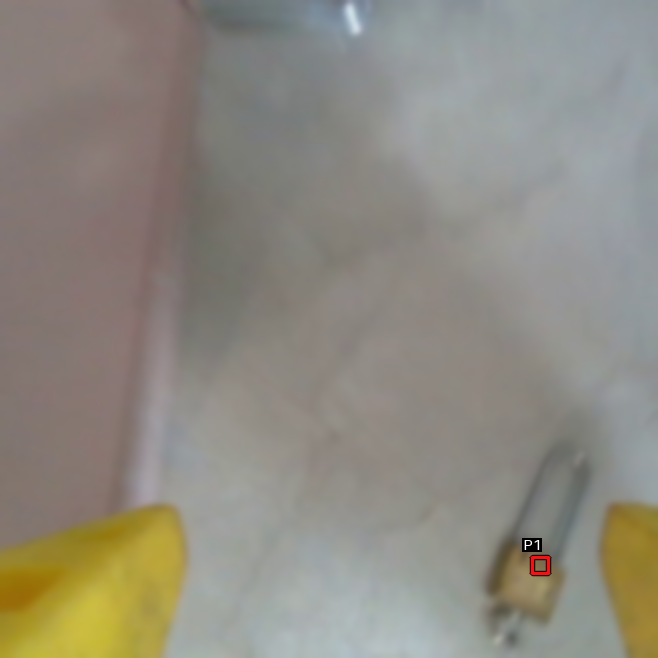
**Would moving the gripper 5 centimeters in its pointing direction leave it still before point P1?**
yep

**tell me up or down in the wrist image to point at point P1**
down

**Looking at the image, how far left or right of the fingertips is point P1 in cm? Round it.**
right 7 centimeters

